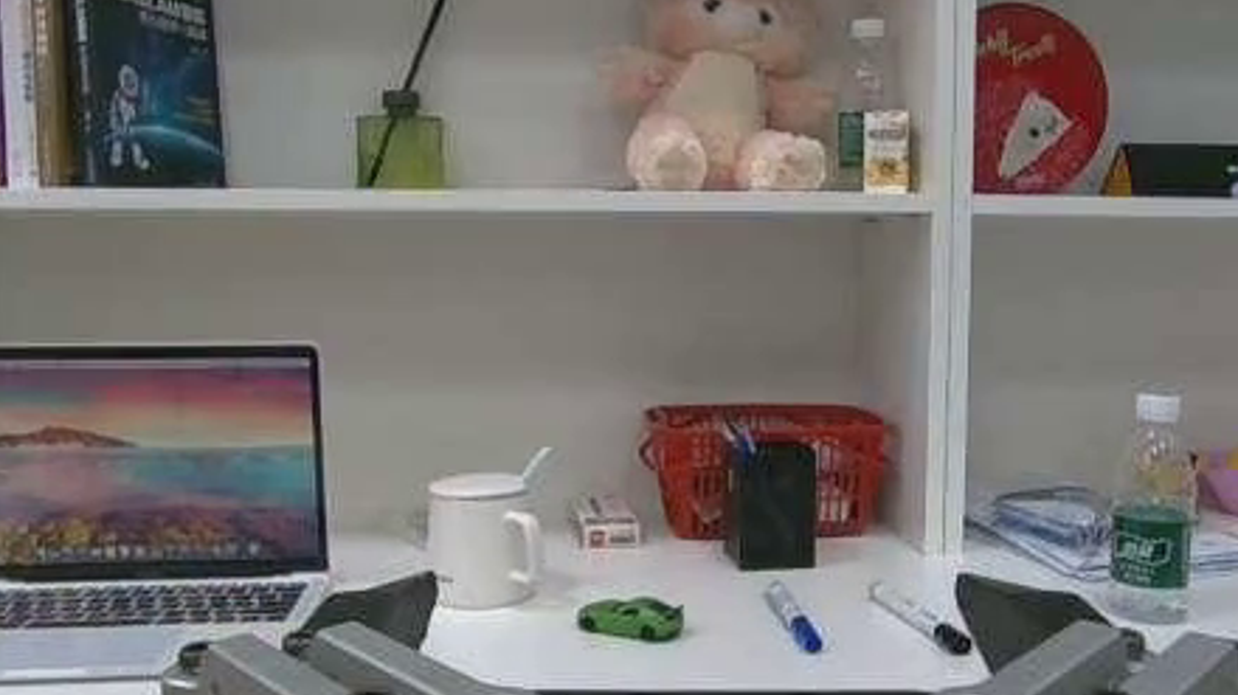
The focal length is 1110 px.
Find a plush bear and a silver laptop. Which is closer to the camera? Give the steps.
Plush bear: at (718, 88), depth: about 111.8 cm
Silver laptop: at (142, 491), depth: about 91.1 cm
Comparison: 91.1 < 111.8
Answer: silver laptop
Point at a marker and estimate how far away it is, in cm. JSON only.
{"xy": [898, 603], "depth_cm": 87.6}
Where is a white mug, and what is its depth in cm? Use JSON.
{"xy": [485, 547], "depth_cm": 88.4}
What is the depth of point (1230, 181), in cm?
119.2
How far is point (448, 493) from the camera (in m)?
0.889
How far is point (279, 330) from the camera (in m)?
1.210
